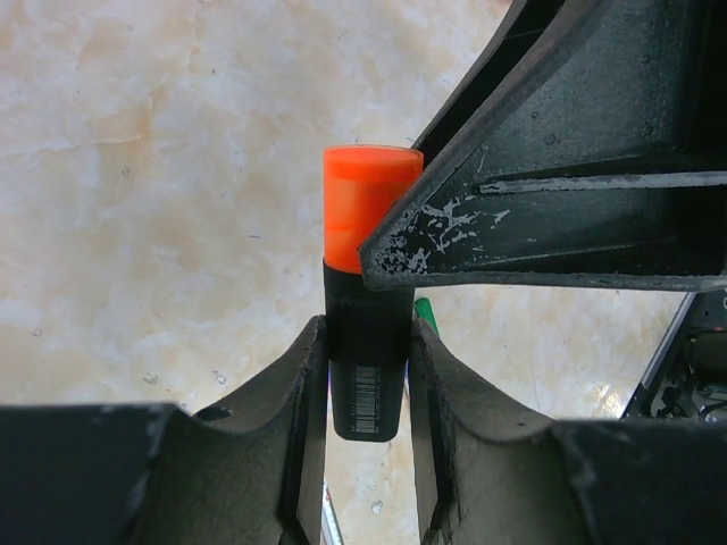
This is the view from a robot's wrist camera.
Where along the depth axis is the spot at pixel [261, 268], counting from the camera (inches)?
11.4 inches

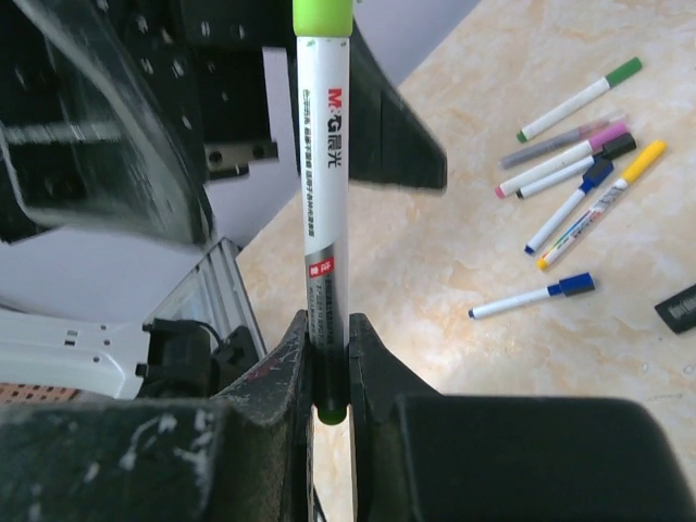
Where along the depth axis is the spot at pixel [265, 323], counting from the camera (inches)?
22.6 inches

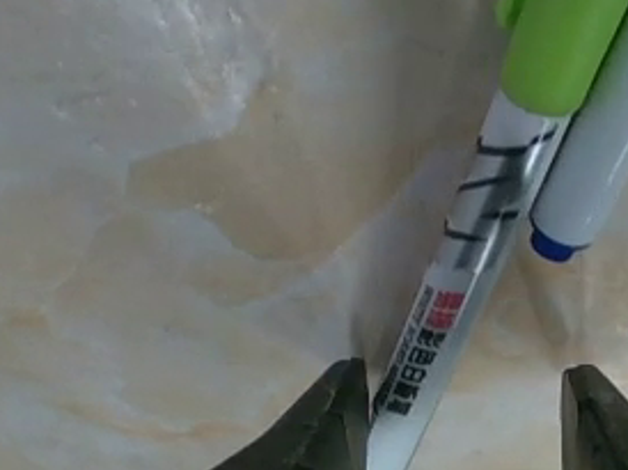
Where along the depth axis is the spot at pixel [569, 161], counting from the camera (inches)?
4.5 inches

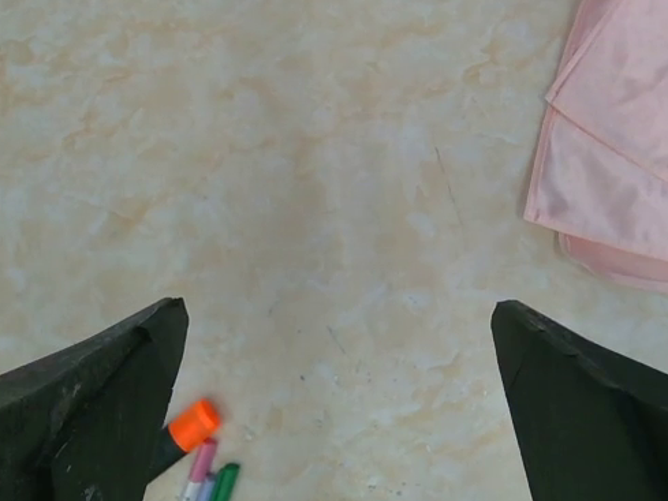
Where along the depth axis is the spot at pixel [310, 71], counting from the camera (inches)?
17.3 inches

